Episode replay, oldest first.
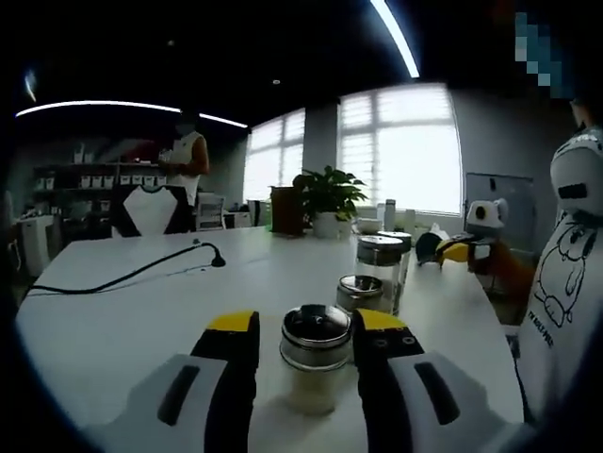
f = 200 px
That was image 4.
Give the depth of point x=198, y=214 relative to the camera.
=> 256.1 centimeters.
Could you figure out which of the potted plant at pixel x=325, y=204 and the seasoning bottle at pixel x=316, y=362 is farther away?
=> The potted plant.
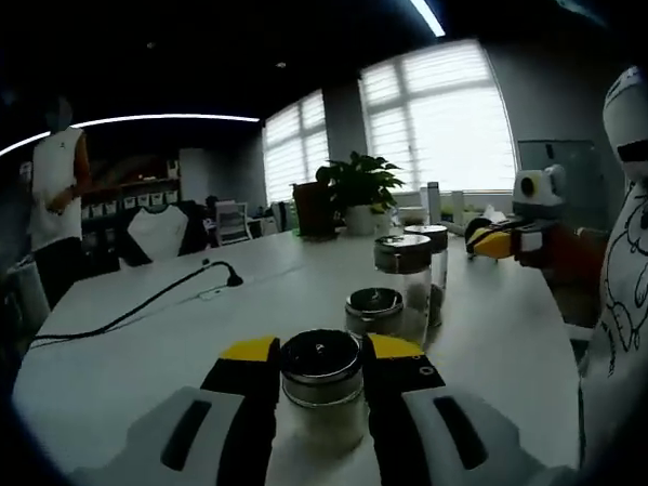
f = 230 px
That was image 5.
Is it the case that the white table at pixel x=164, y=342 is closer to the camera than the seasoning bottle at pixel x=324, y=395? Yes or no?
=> No.
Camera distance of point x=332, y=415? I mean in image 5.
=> 14.6 centimeters.
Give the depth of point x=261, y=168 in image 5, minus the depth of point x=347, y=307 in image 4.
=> 411.0 centimeters.
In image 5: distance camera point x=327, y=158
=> 318.4 centimeters.
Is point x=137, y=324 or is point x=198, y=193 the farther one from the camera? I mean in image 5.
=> Point x=198, y=193.
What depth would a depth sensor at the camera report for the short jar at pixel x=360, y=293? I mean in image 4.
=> 16.2 centimeters.
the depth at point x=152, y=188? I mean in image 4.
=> 81.8 centimeters.
